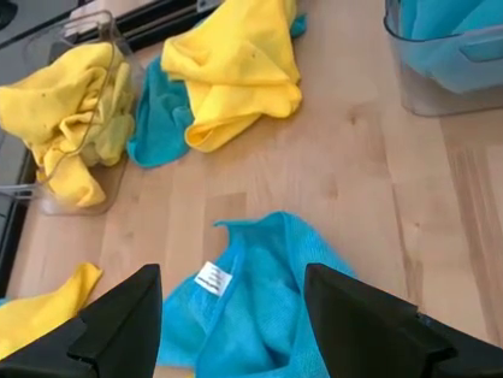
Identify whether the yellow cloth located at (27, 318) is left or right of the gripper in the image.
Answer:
left
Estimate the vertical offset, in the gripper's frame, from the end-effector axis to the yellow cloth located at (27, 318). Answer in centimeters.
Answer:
down by 19.3cm
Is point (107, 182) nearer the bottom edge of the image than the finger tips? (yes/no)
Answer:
no
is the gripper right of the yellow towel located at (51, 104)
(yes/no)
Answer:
yes
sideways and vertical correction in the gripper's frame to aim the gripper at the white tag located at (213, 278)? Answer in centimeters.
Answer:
right by 0.3cm and down by 10.0cm
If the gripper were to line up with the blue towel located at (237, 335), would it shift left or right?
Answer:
right
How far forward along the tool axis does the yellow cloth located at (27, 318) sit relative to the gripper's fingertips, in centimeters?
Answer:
26.9cm
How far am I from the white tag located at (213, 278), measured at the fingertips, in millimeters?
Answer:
215mm
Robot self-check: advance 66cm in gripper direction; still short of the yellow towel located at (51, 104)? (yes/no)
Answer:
no
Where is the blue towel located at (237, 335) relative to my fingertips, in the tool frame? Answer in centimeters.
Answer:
right by 2.2cm, down by 13.7cm and forward by 16.5cm
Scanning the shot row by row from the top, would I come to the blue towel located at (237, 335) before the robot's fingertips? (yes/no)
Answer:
no
